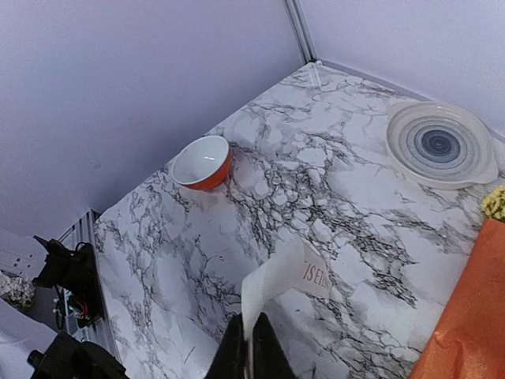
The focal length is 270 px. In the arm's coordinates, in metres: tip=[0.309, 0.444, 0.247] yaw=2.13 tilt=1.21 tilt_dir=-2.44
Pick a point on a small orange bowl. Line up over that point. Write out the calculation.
Small orange bowl: at (200, 167)
Spot straight below the gripper: (320, 362)
Error right in the picture ≈ -0.168 m
Error up in the picture ≈ 0.348 m
Picture right, in the arm's axes = (cos(yaw), sin(yaw)) = (cos(2.13), sin(2.13)) = (-0.531, 0.848)
Picture up, in the arm's axes = (-sin(yaw), cos(yaw)) = (-0.848, -0.531)
Move = error right · picture right + error up · picture up = -0.168 · (-0.531, 0.848) + 0.348 · (-0.848, -0.531) = (-0.206, -0.327) m
New position = tip + move = (0.309, 0.444) + (-0.206, -0.327) = (0.103, 0.117) m
Length of the move = √((-0.206)² + (-0.327)²) = 0.386 m
Lined up before moving (within 0.02 m)? 0.386 ≥ 0.02, so no
